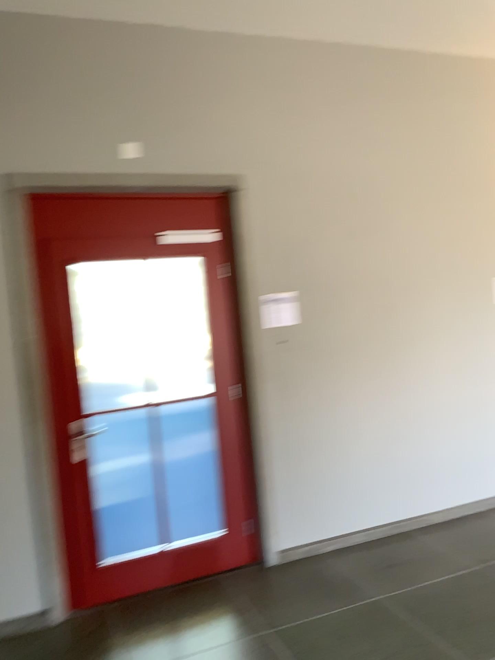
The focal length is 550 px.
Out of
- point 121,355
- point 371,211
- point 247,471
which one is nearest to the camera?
point 121,355

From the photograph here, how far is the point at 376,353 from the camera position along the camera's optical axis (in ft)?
12.4

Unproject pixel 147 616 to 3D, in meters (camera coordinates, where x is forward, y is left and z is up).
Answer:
(2.95, 0.53, -1.57)

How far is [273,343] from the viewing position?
3527 millimetres

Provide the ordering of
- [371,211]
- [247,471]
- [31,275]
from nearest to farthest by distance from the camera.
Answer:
[31,275], [247,471], [371,211]

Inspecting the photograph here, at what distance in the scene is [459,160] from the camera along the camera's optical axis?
4.04 m

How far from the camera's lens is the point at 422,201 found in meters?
3.93

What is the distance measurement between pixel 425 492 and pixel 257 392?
4.90 ft

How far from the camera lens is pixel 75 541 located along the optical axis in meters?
3.13

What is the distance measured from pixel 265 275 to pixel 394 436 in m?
1.45

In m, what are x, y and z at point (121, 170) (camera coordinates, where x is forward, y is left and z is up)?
(3.19, 0.72, 0.88)

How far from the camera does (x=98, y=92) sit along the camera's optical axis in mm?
3160

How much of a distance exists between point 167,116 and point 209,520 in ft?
8.18

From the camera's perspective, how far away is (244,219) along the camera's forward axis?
3.47 m

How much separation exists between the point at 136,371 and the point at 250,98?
1853 mm

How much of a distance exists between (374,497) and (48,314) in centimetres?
244

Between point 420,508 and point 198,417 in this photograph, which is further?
point 420,508

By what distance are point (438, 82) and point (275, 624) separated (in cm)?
369

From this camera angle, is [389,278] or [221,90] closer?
[221,90]

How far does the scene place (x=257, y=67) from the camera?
351 centimetres

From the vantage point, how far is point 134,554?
3264 millimetres

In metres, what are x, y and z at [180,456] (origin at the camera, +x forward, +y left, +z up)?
(3.38, 0.40, -0.82)
